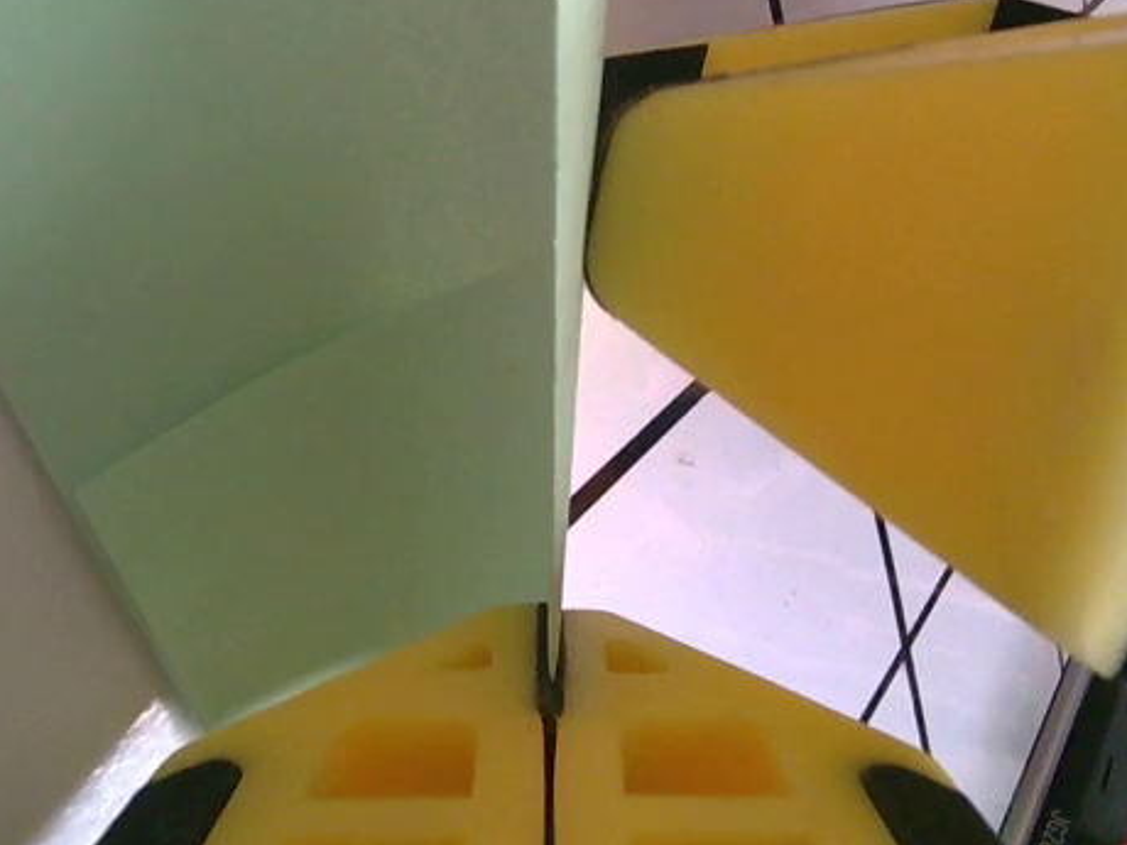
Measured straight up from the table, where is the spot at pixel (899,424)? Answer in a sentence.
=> The spot at pixel (899,424) is 6.9 cm above the table.
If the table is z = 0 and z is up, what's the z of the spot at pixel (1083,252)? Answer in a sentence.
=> The spot at pixel (1083,252) is 7.8 cm above the table.
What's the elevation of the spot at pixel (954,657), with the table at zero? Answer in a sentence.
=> Relative to the table, the height of the spot at pixel (954,657) is 0.0 cm.
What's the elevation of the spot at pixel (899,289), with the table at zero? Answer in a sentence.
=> Relative to the table, the height of the spot at pixel (899,289) is 6.9 cm.
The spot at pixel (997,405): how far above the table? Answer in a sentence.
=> Measured up from the table, the spot at pixel (997,405) is at 7.4 cm.
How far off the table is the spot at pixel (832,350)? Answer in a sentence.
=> Measured up from the table, the spot at pixel (832,350) is at 6.5 cm.
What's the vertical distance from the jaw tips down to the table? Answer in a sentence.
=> The tool tip's height over the table is 2.9 cm.
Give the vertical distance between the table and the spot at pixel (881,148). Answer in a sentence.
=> Relative to the table, the height of the spot at pixel (881,148) is 6.8 cm.
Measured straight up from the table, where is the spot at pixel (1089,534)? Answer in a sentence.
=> The spot at pixel (1089,534) is 7.9 cm above the table.
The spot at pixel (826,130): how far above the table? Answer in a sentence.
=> The spot at pixel (826,130) is 6.4 cm above the table.
